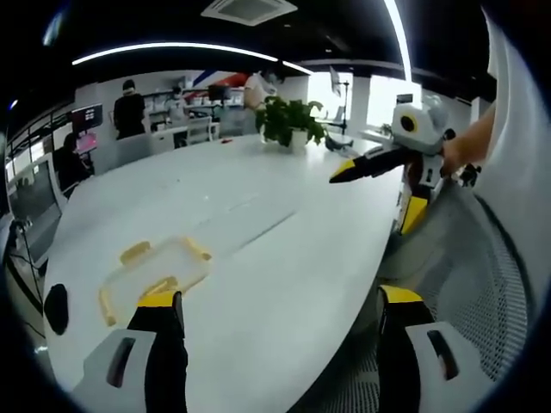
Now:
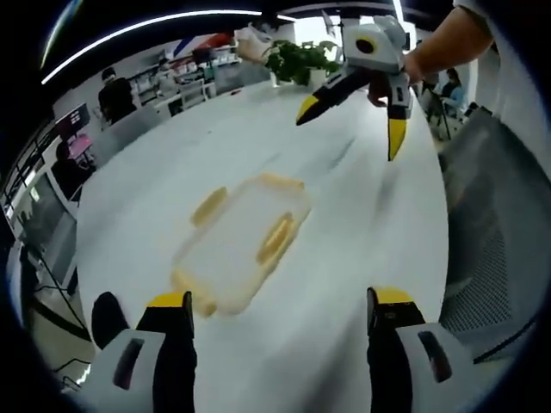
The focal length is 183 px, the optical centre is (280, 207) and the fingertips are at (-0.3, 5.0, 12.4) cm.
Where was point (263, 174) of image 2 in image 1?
[185, 237]
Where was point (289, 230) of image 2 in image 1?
[171, 288]
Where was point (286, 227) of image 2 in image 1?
[166, 286]
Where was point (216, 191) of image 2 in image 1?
[140, 243]
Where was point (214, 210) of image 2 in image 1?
[138, 257]
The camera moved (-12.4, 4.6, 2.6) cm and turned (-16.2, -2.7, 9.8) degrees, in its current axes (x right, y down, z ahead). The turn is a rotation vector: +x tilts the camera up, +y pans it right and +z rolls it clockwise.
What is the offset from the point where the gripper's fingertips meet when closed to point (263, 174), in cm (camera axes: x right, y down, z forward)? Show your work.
In image 1: (185, 237)
Lens distortion: too large to triangulate
Depth by eye ~ 29.2 cm
Right of the camera = (x - centre x) * depth / focal length = (263 - 280) * 29.2 / 183 = -2.7 cm
Down from the camera = (y - centre y) * depth / focal length = (174 - 207) * 29.2 / 183 = -5.3 cm
From the fingertips = (right, down, depth) - fingertips = (-2.7, -5.3, 29.2) - (-0.3, 5.0, 12.4) = (-2.4, -10.3, 16.8) cm
Between the fingers? no
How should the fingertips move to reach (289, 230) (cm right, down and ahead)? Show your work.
In image 1: (171, 288)
Lens distortion: too large to triangulate
Depth by eye ~ 19.2 cm
Right of the camera = (x - centre x) * depth / focal length = (289 - 280) * 19.2 / 183 = 0.9 cm
Down from the camera = (y - centre y) * depth / focal length = (230 - 207) * 19.2 / 183 = 2.4 cm
From the fingertips = (right, down, depth) - fingertips = (0.9, 2.4, 19.2) - (-0.3, 5.0, 12.4) = (1.2, -2.6, 6.8) cm
Between the fingers? no
